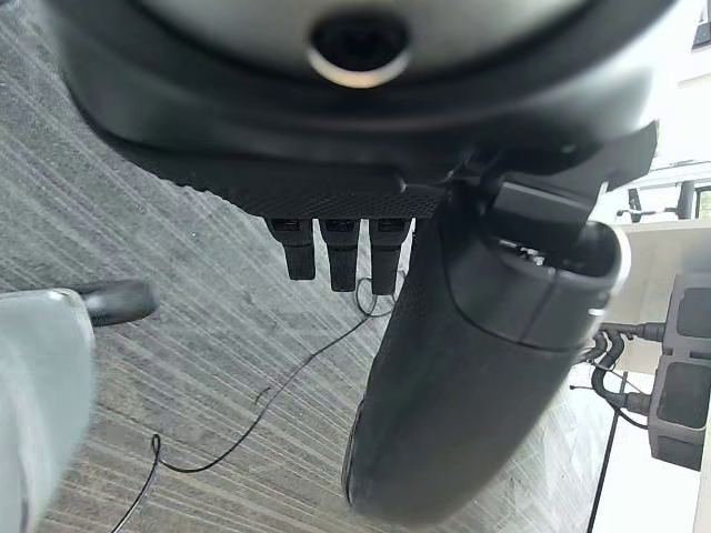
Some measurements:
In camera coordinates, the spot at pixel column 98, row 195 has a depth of 0.54 m.
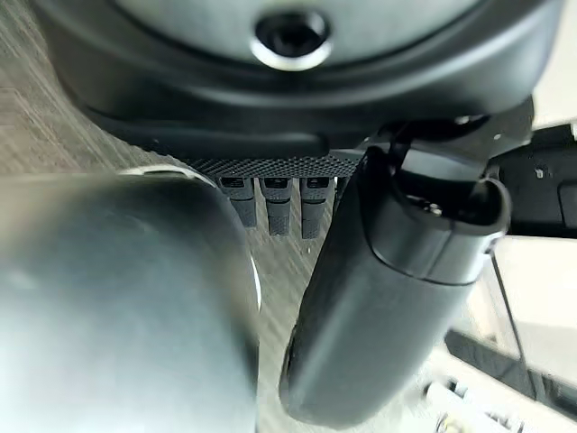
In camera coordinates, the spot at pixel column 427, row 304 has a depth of 0.06 m.
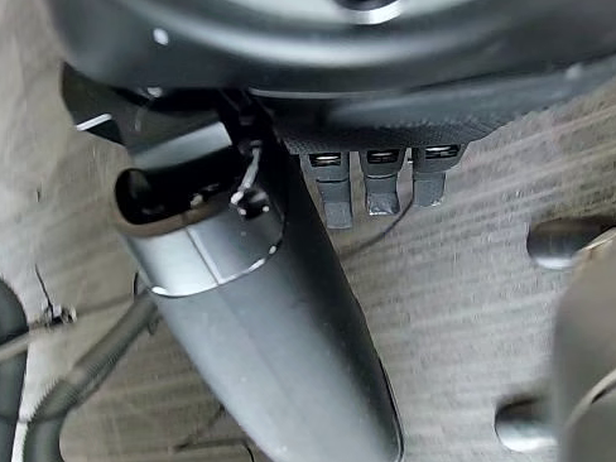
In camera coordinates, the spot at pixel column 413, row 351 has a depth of 0.65 m.
